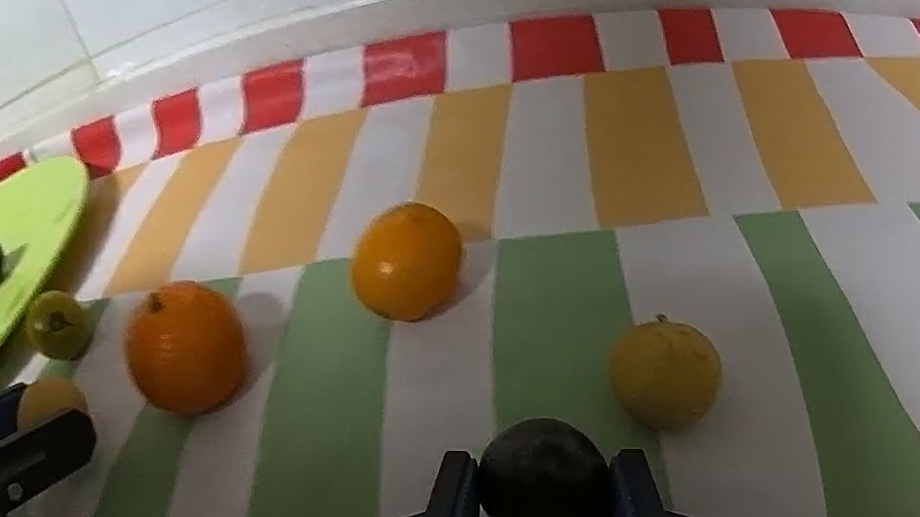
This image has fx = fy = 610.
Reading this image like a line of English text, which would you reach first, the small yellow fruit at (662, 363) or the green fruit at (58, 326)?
The green fruit
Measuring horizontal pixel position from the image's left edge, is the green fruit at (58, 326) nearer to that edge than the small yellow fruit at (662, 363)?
Yes
